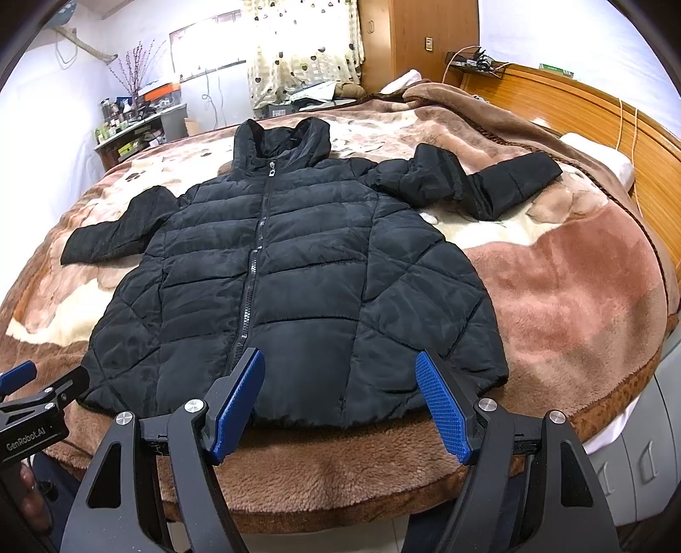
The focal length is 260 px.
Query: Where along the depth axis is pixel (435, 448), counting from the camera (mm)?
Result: 170mm
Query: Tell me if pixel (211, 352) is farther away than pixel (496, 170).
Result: no
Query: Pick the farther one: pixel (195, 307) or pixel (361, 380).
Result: pixel (195, 307)
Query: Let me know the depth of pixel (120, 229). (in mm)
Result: 408mm
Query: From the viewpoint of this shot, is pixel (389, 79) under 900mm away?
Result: no
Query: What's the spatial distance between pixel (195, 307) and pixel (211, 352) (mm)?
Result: 70mm
